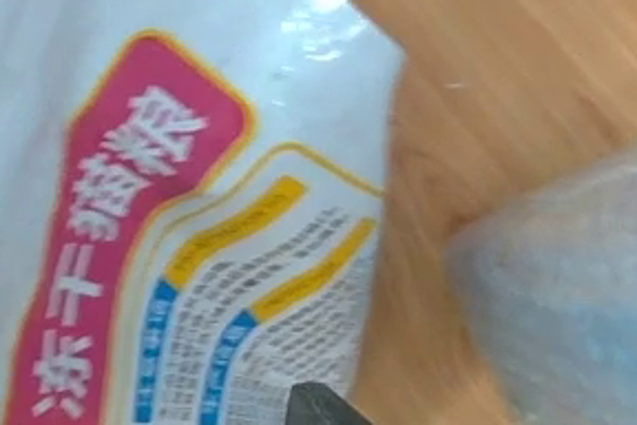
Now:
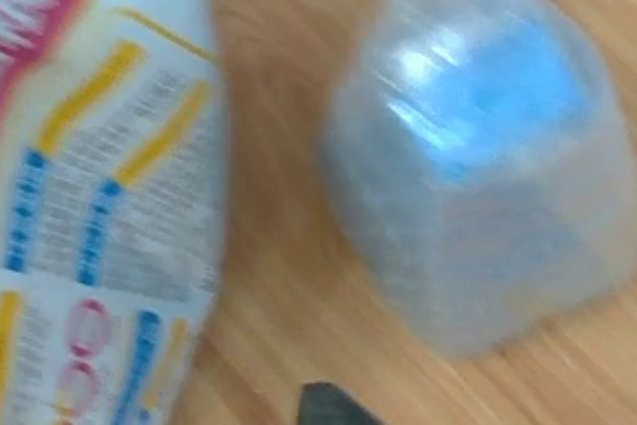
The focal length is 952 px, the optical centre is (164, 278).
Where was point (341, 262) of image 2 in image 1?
[470, 378]
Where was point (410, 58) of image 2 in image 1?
out of view
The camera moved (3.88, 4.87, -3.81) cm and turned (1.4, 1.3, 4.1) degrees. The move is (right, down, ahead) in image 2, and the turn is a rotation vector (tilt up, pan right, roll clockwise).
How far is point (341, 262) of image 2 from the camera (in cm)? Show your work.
Match in image 1: (470, 378)
Lens distortion: small
Without the rotation = (470, 378) rotated by (-1.4, -1.3, -4.1) degrees = (454, 379)
Shift in y = 379 - 262 = 117 px
Pixels from centre = 379 - 278 = 101 px
Depth = (focal length × move down - pixels from centre × move ahead) / shift = (952 × 4.87 - 101 × (-3.81)) / 117 = (4636.24 - (-384.81)) / 117 = 5021.05 / 117 = 42.9 cm
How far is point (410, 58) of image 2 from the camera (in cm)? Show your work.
Match in image 1: out of view, so can't triangulate
Estimated depth ≈ 22.1 cm
